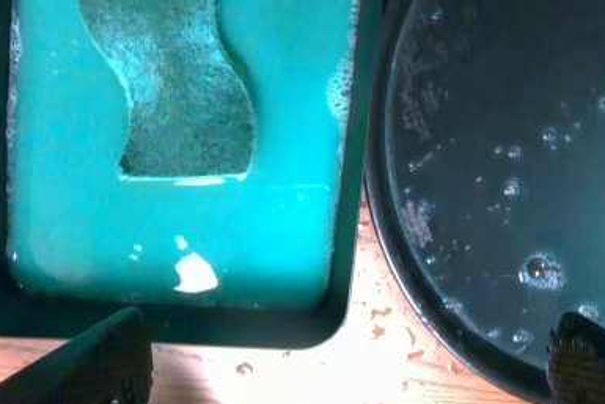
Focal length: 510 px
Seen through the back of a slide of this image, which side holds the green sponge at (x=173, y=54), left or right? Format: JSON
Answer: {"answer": "right"}
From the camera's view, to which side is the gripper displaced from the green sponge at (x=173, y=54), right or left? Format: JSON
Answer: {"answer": "right"}
